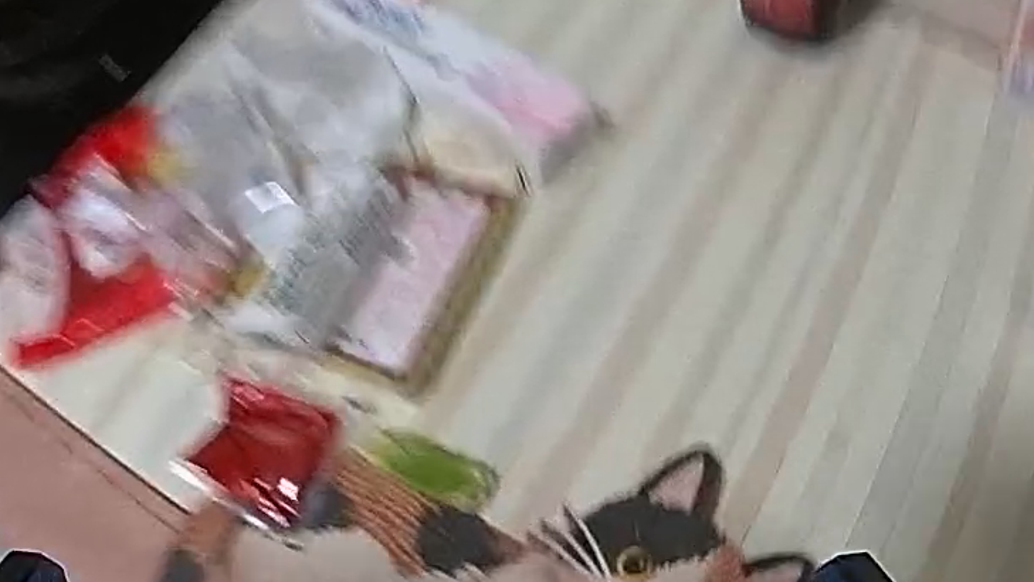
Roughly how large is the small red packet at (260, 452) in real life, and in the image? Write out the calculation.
Real size ~ 6.1 cm
Edge pixels: (235, 505), (289, 394)
Apparent size = sqrt((289 - 235)**2 + (505 - 394)**2) = 123 px
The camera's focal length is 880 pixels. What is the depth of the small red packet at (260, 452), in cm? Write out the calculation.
Depth = focal length * real size / apparent size = 880 * 6.1 / 123 = 43.6 cm
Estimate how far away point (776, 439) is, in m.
0.379
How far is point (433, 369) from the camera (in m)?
0.428
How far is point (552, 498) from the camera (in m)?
0.387
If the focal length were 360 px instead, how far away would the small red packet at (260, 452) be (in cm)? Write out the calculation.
Depth = focal length * real size / apparent size = 360 * 6.1 / 123 = 17.9 cm
